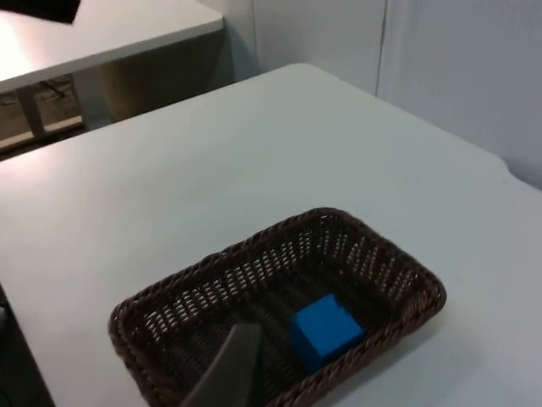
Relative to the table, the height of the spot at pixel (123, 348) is 6.7 cm.
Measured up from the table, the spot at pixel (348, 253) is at 3.1 cm.
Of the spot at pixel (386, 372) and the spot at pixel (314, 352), the spot at pixel (386, 372) is lower.
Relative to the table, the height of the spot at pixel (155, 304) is 5.1 cm.
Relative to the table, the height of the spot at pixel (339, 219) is 6.0 cm.
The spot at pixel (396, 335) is 7.0 cm above the table.
